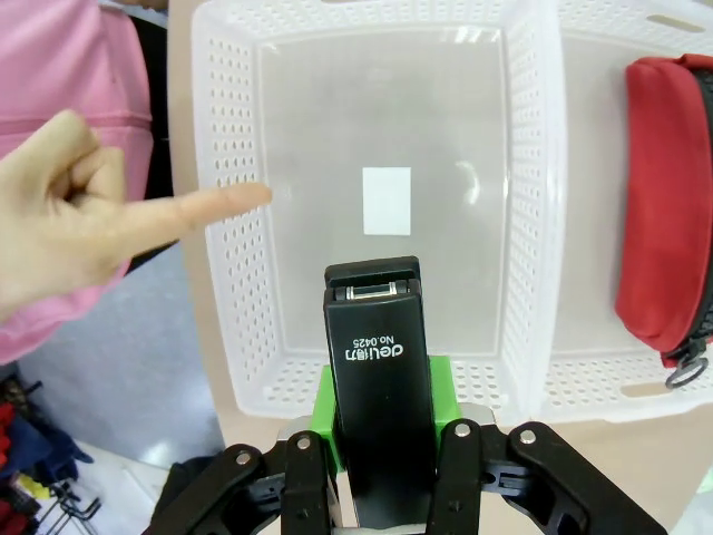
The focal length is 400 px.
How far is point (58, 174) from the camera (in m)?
0.143
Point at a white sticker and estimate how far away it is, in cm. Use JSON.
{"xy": [387, 202], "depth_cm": 29.7}
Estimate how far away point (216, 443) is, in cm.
165.9
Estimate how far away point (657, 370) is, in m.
0.270
